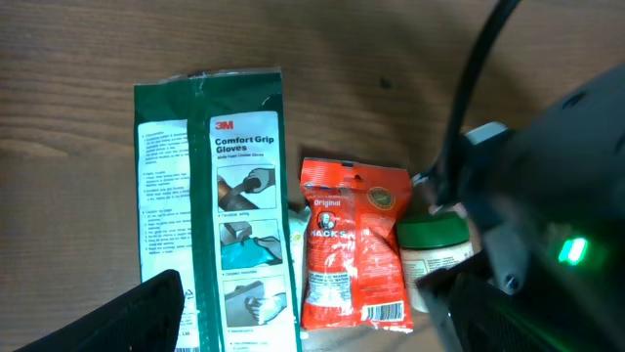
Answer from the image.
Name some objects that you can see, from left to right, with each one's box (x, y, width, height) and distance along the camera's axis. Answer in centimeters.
green glove package: [135, 69, 167, 283]; 27.5 cm
white plastic packet: [288, 206, 23, 133]; 28.7 cm
red candy bag: [301, 158, 112, 174]; 29.4 cm

